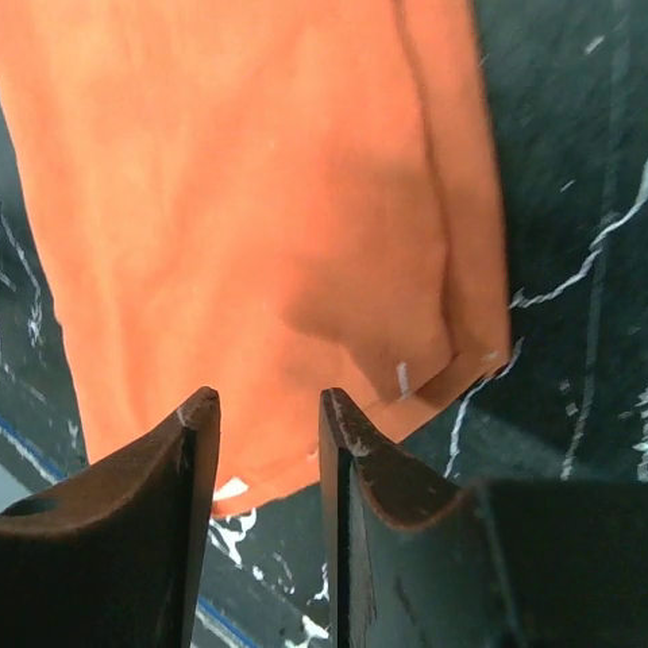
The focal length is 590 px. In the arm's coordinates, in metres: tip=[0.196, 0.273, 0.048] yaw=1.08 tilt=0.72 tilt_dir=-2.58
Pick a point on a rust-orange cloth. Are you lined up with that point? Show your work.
Rust-orange cloth: at (254, 145)
Spot straight below the gripper: (327, 350)
Gap right in the image ≈ -0.024 m
Gap up in the image ≈ 0.055 m
Image right, in the arm's axes = (cos(yaw), sin(yaw)) = (cos(1.08), sin(1.08)) = (0.471, 0.882)
Image up, in the arm's axes = (-sin(yaw), cos(yaw)) = (-0.882, 0.471)
Move = gap right × image right + gap up × image up = -0.024 × (0.471, 0.882) + 0.055 × (-0.882, 0.471) = (-0.060, 0.005) m
New position = tip + move = (0.196, 0.273) + (-0.060, 0.005) = (0.136, 0.278) m
Length of the move = √((-0.060)² + 0.005²) = 0.060 m
Lined up (within 0.02 m)? 0.060 ≥ 0.02, so no
